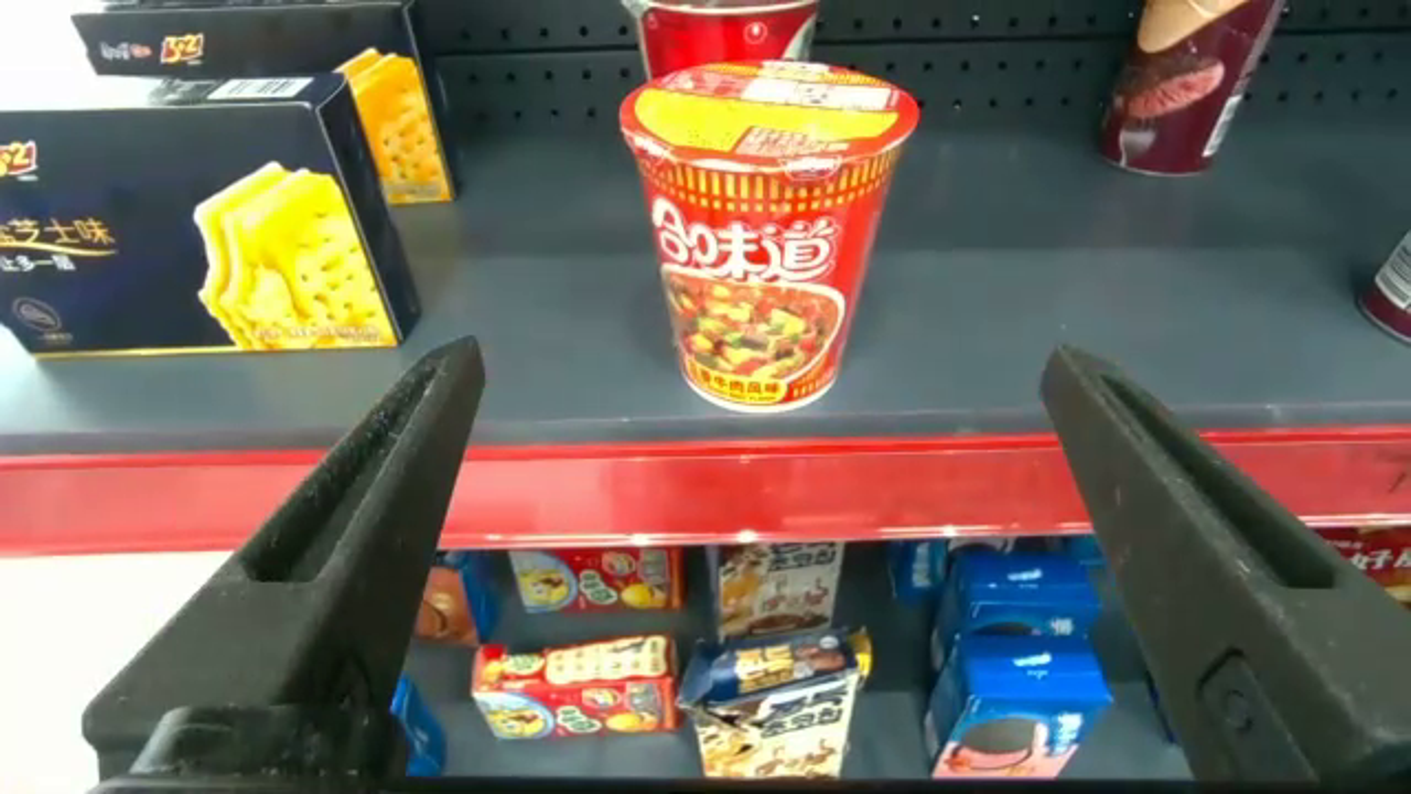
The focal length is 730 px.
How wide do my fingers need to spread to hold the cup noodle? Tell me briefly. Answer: Approximately 7.1 centimetres.
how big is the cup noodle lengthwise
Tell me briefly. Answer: close to 10.8 centimetres
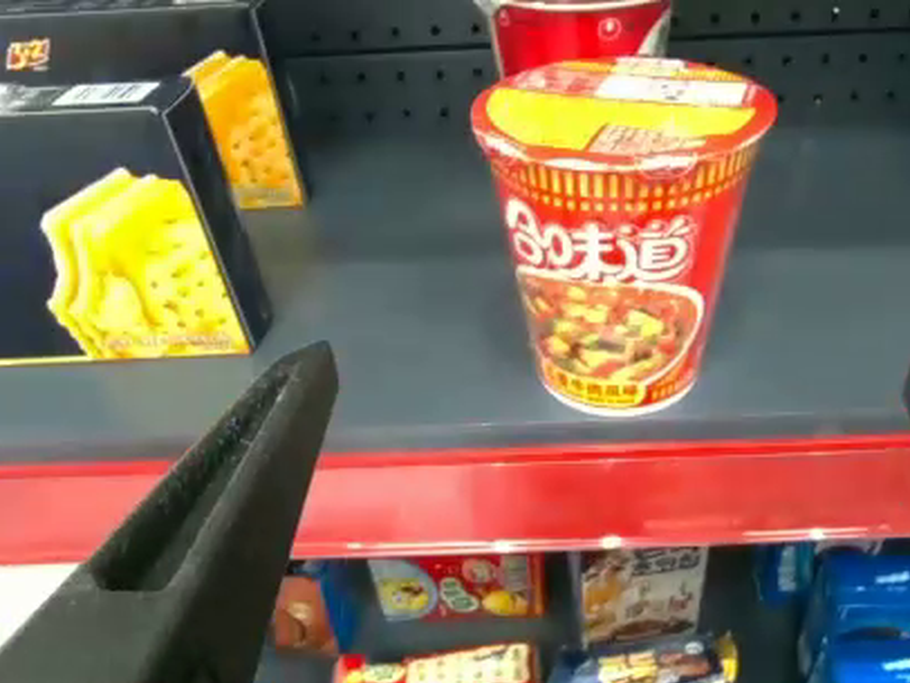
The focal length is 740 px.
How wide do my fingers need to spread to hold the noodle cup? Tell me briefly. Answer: Approximately 7.2 centimetres.
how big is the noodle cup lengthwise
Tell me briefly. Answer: close to 11.1 centimetres
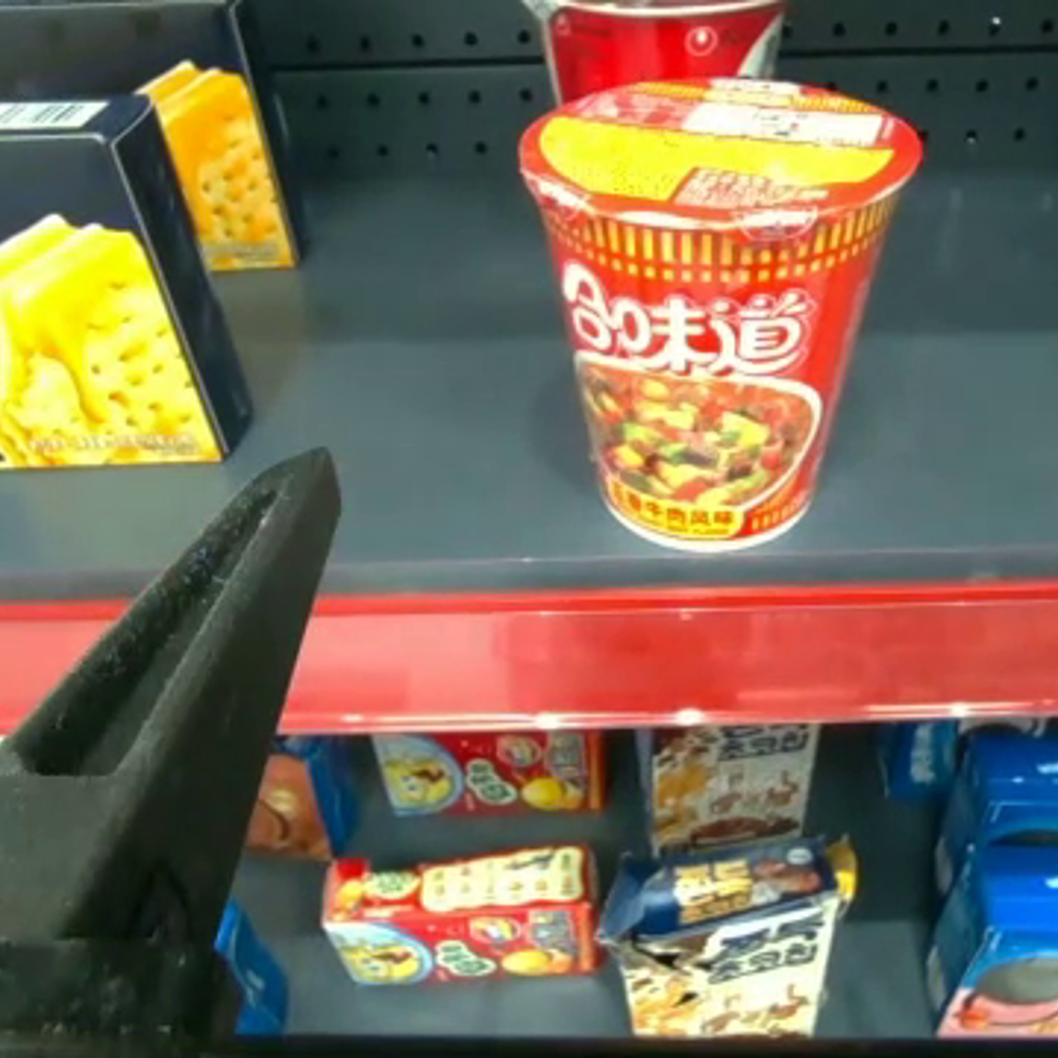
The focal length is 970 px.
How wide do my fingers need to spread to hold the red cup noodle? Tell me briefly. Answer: Approximately 7.1 centimetres.
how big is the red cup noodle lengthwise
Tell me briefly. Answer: close to 11.2 centimetres
